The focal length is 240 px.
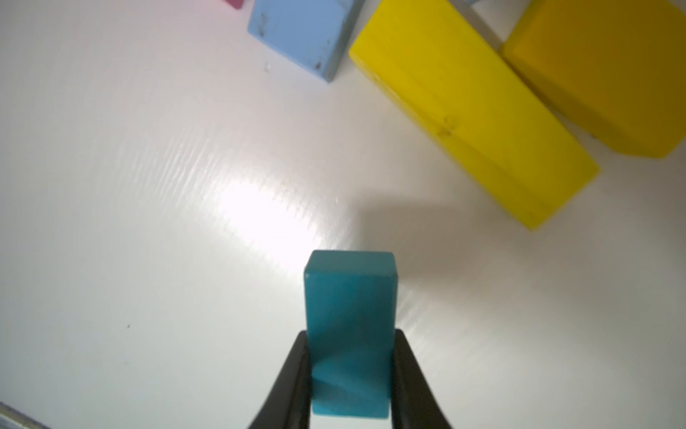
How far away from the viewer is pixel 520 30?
79 millimetres

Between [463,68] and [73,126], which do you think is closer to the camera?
[463,68]

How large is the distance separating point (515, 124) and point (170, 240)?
14.9 cm

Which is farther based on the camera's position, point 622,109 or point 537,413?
point 537,413

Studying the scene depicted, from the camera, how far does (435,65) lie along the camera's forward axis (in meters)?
0.079

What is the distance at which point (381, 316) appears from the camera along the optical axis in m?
0.078

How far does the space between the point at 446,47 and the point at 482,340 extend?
0.121m

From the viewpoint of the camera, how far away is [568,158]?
8.4cm

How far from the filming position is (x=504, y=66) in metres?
0.078

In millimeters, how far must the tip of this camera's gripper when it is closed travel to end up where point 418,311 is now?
42

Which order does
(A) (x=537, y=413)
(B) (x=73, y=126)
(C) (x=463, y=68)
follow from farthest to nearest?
(A) (x=537, y=413) → (B) (x=73, y=126) → (C) (x=463, y=68)

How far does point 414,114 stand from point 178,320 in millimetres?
147

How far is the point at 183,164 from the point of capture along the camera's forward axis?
0.102 m

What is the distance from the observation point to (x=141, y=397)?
145 mm

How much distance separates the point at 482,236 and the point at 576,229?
3.9 centimetres

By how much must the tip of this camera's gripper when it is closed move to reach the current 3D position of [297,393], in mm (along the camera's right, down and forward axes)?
(-14, -2, -26)

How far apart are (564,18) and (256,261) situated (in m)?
0.140

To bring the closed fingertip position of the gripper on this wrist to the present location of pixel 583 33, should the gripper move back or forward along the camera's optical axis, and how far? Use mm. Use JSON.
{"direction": "back", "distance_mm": 21}

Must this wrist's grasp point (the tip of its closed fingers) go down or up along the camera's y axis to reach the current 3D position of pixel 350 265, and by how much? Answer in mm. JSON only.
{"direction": "up", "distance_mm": 34}

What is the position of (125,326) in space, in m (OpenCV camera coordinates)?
(-0.118, 0.058, 0.129)

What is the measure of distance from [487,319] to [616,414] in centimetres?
8.9

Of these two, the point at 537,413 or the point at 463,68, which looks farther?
the point at 537,413

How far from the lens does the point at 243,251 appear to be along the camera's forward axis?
112 millimetres

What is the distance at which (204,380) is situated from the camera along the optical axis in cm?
13.8

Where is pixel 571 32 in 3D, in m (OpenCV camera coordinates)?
(0.070, -0.052, 0.074)

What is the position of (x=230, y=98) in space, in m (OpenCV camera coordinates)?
(-0.044, -0.041, 0.093)

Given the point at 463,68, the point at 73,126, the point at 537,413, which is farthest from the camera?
the point at 537,413
